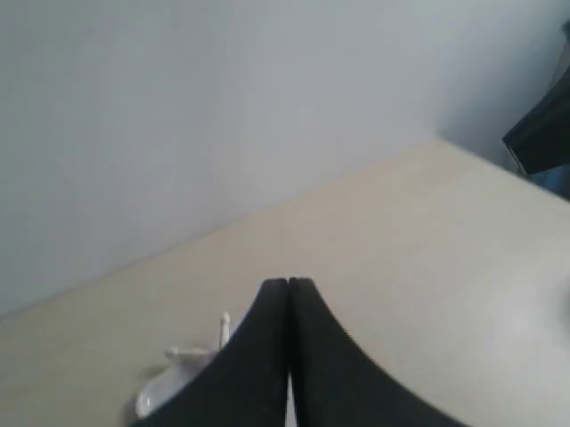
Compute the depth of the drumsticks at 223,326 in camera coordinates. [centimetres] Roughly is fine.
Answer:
approximately 63 centimetres
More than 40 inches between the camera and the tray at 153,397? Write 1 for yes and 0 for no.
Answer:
0
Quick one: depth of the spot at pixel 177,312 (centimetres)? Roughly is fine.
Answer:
approximately 67 centimetres
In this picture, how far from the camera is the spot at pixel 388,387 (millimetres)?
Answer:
approximately 69 millimetres
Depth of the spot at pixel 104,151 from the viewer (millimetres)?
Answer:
approximately 621 millimetres
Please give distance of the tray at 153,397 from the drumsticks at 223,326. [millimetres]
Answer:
approximately 126 millimetres
